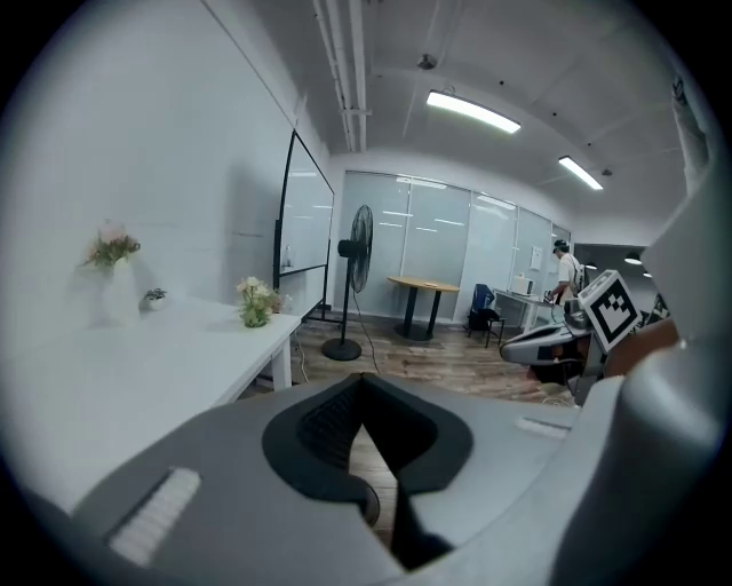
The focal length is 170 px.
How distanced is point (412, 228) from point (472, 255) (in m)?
1.224

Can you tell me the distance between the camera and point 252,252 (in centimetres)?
107.4

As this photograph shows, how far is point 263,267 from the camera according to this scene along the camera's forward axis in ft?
4.080

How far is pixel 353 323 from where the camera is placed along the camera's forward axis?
254.4cm

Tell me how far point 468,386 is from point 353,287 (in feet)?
4.599

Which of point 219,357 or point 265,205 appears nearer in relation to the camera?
point 219,357

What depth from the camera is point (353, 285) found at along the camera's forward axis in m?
1.601

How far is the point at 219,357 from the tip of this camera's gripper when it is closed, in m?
0.380

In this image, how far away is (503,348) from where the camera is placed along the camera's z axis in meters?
0.198

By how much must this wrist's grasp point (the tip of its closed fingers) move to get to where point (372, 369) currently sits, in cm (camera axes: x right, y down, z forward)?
(9.2, 67.6, 139.6)

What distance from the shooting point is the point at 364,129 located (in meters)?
1.897

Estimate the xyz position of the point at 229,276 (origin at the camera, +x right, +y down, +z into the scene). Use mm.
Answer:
(-789, -84, 879)

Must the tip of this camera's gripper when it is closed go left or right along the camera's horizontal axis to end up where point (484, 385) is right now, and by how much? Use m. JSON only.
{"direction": "right", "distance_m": 1.148}

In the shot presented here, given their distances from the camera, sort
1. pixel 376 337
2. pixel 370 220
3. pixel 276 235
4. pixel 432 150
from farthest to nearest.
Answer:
pixel 432 150 > pixel 376 337 > pixel 370 220 > pixel 276 235

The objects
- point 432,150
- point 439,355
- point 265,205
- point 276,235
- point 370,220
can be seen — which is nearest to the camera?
point 276,235

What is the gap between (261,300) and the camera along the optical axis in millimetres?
462

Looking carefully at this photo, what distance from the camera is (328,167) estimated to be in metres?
2.517

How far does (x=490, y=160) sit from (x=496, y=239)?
1.561m

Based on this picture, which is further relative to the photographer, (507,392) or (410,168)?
(410,168)

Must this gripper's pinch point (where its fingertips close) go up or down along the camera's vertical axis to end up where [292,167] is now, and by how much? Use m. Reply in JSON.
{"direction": "up", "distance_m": 0.801}

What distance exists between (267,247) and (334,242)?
1634 mm

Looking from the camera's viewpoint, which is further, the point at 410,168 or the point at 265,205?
the point at 410,168

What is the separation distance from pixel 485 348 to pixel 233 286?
2.852m

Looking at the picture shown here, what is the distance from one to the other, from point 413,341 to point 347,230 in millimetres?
1993

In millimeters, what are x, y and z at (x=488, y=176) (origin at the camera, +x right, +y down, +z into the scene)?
(2384, -2129, 2432)

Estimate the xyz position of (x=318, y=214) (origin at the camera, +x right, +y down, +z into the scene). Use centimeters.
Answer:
(-41.0, -72.6, 154.0)

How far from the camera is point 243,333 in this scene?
41.6 centimetres
